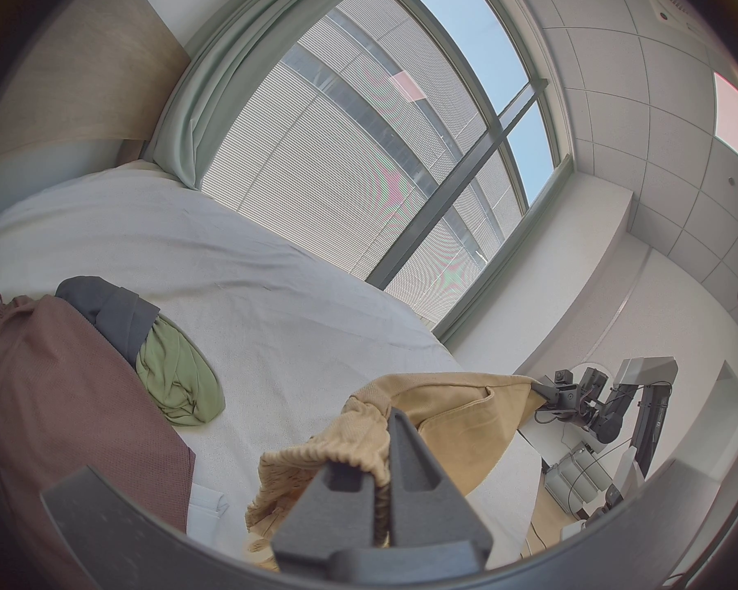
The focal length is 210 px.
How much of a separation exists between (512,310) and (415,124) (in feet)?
5.987

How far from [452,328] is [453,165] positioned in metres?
1.536

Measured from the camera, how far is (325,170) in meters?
1.064

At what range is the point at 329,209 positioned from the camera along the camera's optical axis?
1209mm

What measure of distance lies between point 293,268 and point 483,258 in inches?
75.14

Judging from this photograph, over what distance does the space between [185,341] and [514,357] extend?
7.346 feet

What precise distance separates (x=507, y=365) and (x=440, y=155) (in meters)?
1.897

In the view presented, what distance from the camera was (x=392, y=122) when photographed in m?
1.058

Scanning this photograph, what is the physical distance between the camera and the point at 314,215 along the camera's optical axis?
3.884 feet

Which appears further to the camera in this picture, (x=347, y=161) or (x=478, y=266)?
(x=478, y=266)

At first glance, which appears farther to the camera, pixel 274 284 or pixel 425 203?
pixel 425 203

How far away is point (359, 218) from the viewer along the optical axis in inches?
52.58

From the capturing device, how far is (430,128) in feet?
3.833

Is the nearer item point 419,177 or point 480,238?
point 419,177

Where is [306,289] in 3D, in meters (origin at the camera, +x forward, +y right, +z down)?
(0.720, -0.216, -0.020)

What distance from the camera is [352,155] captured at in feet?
3.554

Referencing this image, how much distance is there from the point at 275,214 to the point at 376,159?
2.198 feet

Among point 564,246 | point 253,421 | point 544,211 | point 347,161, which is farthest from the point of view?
point 544,211

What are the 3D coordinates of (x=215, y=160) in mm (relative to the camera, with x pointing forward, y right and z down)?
(771, -728, -635)

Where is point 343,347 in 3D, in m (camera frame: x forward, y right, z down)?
(0.565, -0.069, 0.143)

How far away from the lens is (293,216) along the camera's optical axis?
1126 millimetres

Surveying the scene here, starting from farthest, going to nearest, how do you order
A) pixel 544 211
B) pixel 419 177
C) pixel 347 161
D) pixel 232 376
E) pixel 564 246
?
pixel 544 211
pixel 564 246
pixel 419 177
pixel 347 161
pixel 232 376

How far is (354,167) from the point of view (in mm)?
1128
